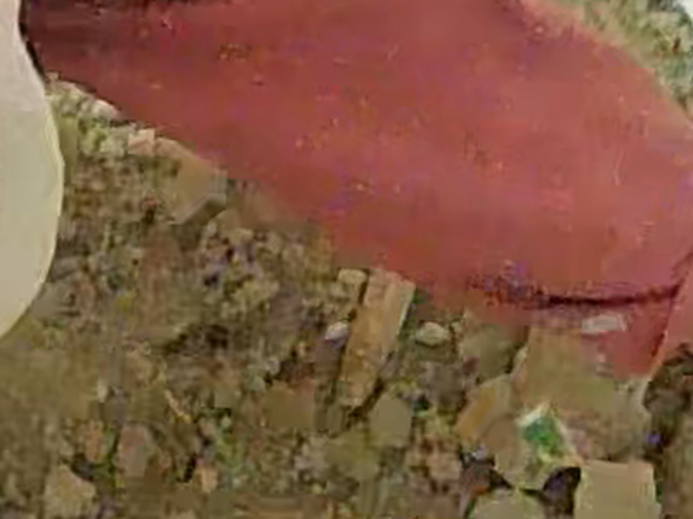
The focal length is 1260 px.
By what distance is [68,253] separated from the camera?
544 millimetres

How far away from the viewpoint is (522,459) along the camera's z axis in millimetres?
514

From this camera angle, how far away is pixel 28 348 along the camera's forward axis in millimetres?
529

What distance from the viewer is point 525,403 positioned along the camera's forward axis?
1.703ft

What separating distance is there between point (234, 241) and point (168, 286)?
34 millimetres

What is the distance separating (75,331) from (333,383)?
11.1 centimetres

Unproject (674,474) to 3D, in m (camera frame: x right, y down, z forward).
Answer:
(0.134, 0.088, 0.507)

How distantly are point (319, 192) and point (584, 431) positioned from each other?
154 millimetres

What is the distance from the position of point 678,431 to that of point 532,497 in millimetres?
65

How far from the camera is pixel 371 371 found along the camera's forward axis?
1.732 feet

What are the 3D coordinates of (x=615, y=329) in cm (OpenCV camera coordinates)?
(7.7, 2.0, 35.6)

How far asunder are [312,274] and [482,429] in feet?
0.324

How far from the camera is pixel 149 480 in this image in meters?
0.512

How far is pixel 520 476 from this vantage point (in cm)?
51.3

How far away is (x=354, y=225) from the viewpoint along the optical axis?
54.6cm

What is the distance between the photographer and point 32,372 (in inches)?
20.64

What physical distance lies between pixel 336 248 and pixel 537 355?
0.319ft

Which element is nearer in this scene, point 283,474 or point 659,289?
point 659,289

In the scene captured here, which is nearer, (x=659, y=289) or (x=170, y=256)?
(x=659, y=289)

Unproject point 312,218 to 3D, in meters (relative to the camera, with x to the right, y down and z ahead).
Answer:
(-0.015, -0.018, 0.548)
